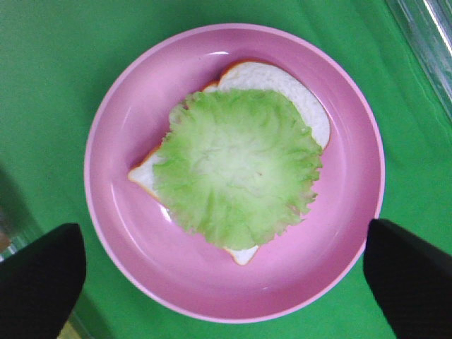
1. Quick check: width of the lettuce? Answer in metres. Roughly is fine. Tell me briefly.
0.11 m wide.
